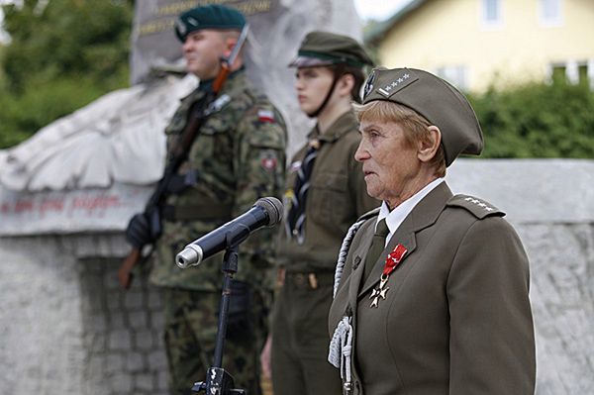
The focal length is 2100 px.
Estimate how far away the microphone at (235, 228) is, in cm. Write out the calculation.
Opposite edges: (175, 264), (282, 203)
Physical size across the line of sight ≈ 26.4 cm
Size in pixels = √((282 - 175)² + (264 - 203)²) = 123 px
Depth = focal length × physical size / size in pixels = 2100 × 26.4 / 123 = 450.7 cm
